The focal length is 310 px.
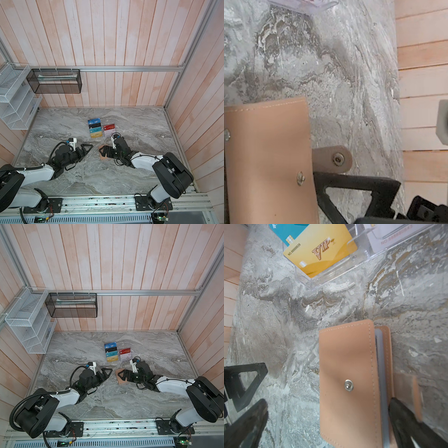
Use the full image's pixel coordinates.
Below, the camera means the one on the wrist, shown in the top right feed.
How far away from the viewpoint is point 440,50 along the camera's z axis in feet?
2.500

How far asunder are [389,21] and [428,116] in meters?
0.237

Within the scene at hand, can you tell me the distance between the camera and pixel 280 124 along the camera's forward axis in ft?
0.655

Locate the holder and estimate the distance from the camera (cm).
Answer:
[268, 197], 19.0 cm

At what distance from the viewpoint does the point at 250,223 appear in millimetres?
182

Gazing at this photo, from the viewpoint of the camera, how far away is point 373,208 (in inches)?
10.51

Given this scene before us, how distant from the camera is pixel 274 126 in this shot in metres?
0.196

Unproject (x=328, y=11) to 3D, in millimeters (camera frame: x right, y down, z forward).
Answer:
(-11, -112, 363)

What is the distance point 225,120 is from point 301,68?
0.124 m

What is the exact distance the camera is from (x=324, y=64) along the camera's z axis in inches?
13.52

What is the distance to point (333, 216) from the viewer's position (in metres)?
0.254

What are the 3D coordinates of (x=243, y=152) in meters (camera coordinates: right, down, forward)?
(-0.054, 0.022, 0.179)

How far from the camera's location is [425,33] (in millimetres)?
778

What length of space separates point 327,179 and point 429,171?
552 mm
